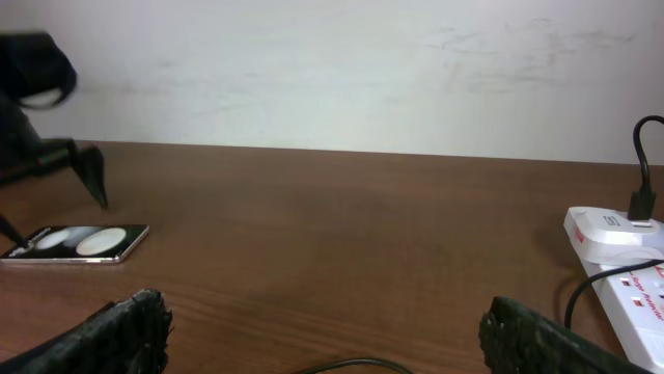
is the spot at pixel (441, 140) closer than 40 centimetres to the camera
No.
